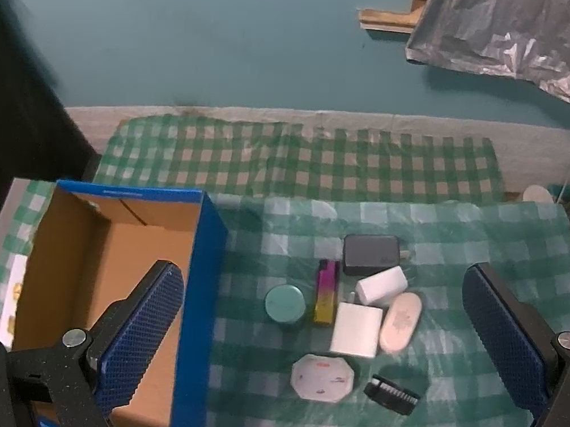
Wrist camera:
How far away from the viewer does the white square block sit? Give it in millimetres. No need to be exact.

356 mm

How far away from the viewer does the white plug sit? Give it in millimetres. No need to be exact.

366 mm

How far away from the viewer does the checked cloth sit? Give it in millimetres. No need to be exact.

300 mm

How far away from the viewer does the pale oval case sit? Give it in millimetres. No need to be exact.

361 mm

